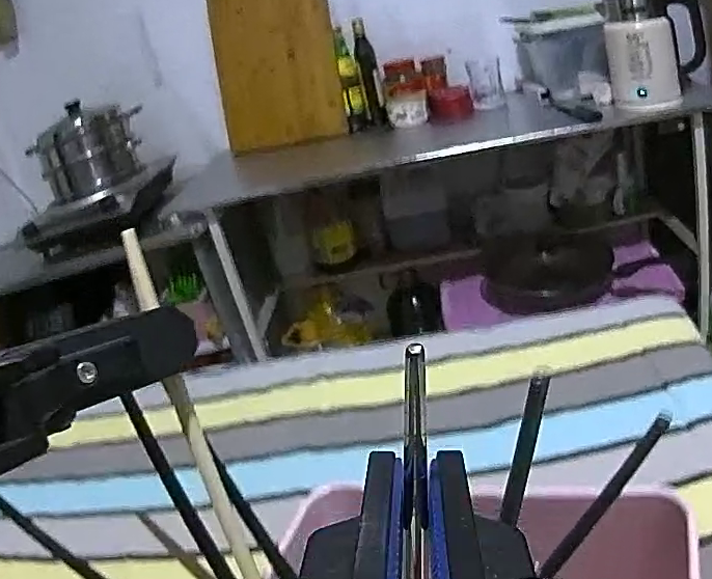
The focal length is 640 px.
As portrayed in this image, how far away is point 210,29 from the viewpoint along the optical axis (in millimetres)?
1529

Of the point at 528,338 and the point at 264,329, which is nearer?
the point at 528,338

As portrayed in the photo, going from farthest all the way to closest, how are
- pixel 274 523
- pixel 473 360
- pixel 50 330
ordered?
pixel 50 330 → pixel 473 360 → pixel 274 523

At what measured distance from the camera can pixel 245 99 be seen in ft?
5.085

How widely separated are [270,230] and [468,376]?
1082mm

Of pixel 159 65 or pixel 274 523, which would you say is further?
pixel 159 65

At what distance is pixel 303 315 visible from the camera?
1.662 meters

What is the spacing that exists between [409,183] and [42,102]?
106.7cm

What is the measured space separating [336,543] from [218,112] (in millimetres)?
1640

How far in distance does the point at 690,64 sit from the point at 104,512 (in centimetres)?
121.9

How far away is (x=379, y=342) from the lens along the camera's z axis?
172.2 centimetres

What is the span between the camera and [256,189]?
1.241m

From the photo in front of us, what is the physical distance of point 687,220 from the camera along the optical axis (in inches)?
52.60

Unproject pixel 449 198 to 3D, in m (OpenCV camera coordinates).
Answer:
(0.231, -0.226, 1.567)

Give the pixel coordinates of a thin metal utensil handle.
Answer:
(415, 405)

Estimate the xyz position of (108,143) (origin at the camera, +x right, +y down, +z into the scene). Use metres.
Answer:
(-0.569, -0.334, 1.362)

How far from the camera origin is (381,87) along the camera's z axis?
1512 millimetres

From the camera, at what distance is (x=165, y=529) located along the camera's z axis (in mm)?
449
